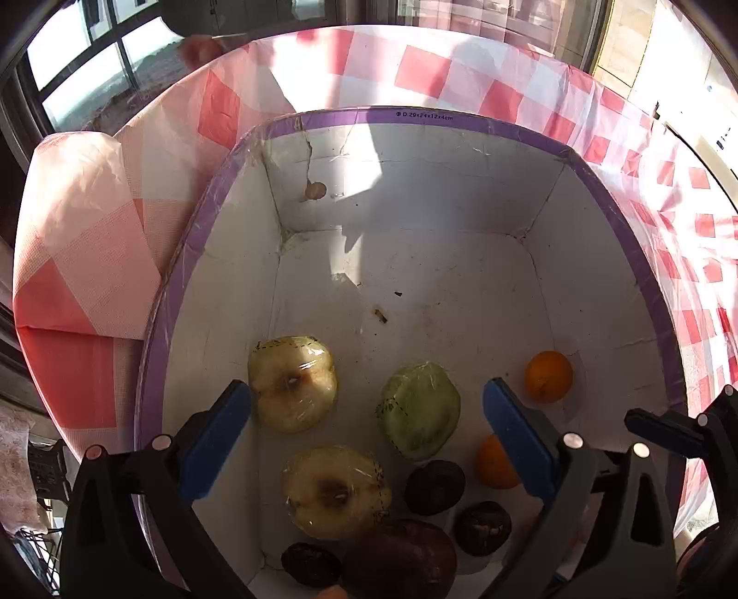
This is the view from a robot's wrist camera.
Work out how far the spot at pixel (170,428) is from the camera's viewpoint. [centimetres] 9.2
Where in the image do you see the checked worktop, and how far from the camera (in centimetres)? (461,74), 23.4 cm
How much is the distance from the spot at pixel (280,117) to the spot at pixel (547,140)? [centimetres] 19.5
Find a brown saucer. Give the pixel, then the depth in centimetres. not in view
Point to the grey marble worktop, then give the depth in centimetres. not in view
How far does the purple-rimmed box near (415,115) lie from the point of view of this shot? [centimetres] 16.5
